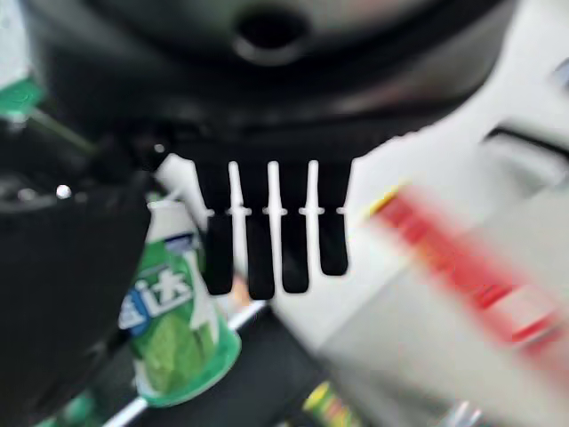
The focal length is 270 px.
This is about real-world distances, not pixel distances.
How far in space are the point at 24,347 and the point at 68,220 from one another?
0.028 metres

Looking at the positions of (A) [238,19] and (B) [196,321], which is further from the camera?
(B) [196,321]

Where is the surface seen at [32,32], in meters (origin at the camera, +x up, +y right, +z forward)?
(0.034, -0.045, 0.047)

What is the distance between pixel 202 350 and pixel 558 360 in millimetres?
318

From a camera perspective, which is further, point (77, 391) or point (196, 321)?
point (196, 321)

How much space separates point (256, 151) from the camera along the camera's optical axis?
0.074 meters

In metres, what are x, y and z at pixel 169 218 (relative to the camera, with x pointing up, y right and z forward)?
(0.002, -0.049, 0.114)

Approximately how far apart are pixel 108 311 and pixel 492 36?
0.330 feet

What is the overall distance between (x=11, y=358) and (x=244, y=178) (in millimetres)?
86

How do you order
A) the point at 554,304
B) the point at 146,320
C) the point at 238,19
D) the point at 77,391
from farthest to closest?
the point at 554,304 → the point at 146,320 → the point at 77,391 → the point at 238,19

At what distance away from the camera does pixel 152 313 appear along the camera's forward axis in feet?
0.338

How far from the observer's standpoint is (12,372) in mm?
54

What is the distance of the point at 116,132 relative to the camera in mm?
62

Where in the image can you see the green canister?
[178,329]

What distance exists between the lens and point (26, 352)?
0.181 feet

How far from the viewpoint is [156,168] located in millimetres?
71

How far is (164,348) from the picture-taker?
105 millimetres

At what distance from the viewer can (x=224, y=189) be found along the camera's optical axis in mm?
114
